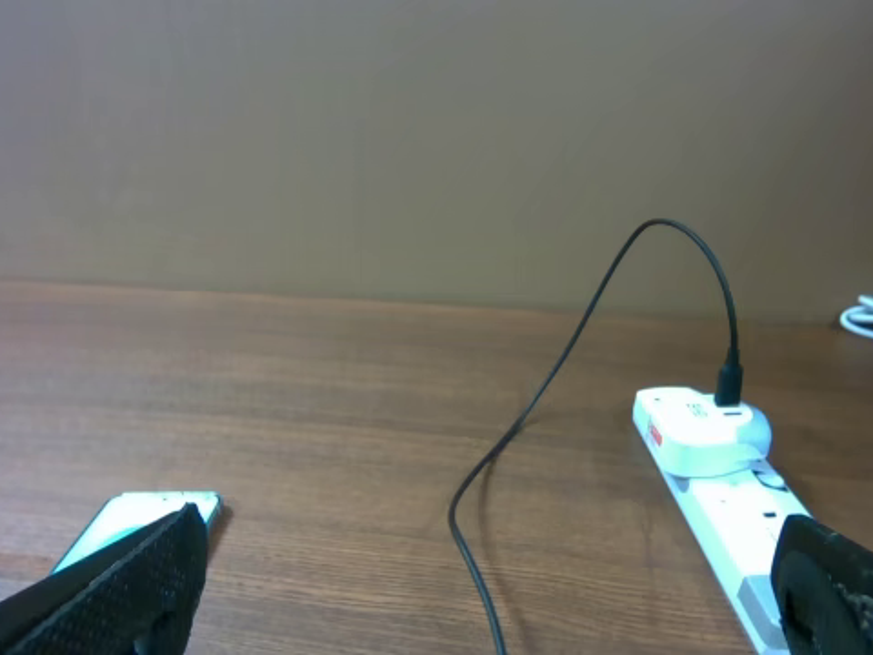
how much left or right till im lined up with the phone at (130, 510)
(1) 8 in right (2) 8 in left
(2)
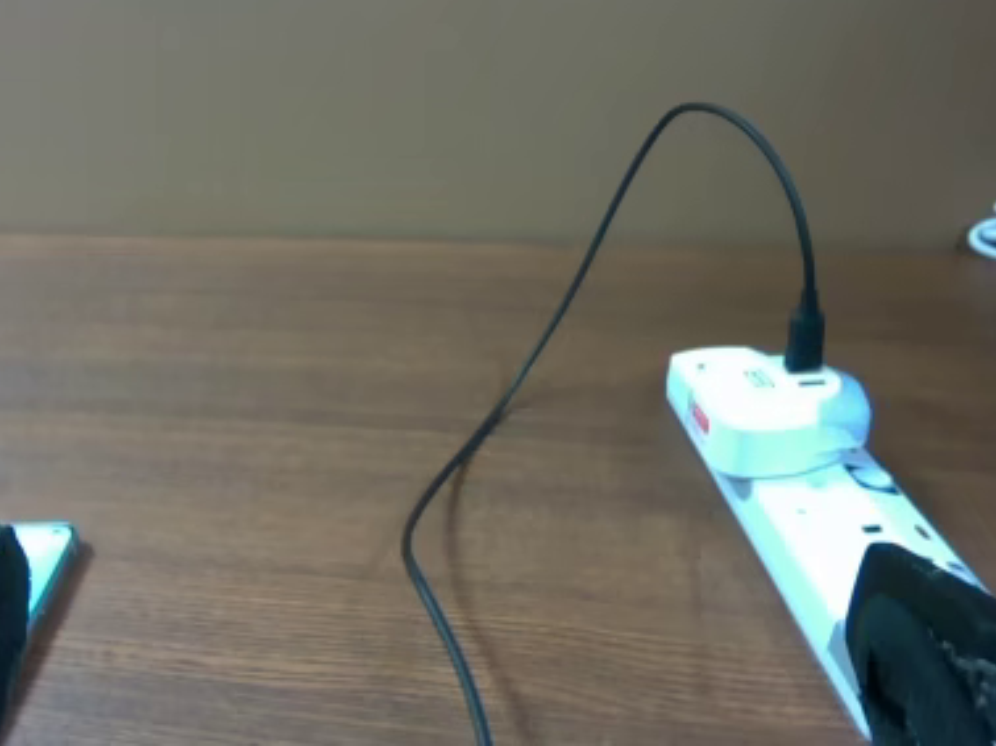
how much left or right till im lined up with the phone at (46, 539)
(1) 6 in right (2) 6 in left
(2)
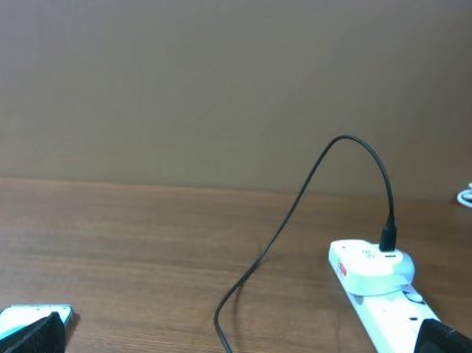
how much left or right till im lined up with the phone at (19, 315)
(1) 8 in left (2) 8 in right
(1)
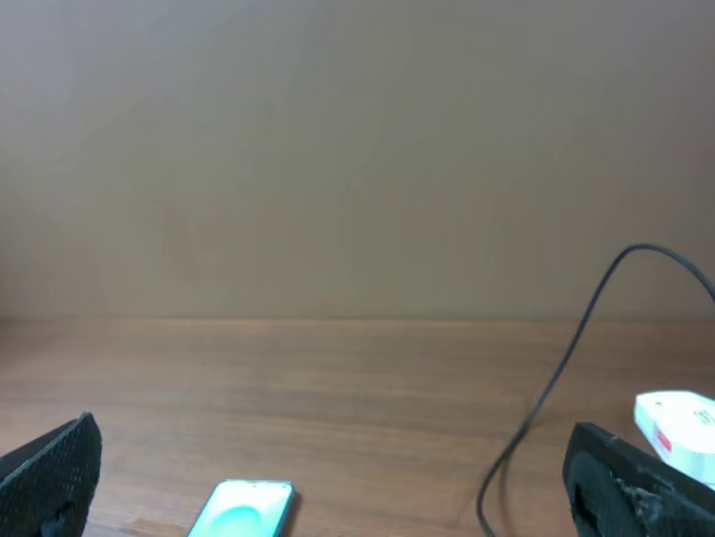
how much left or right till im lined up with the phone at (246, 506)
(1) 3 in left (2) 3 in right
(1)
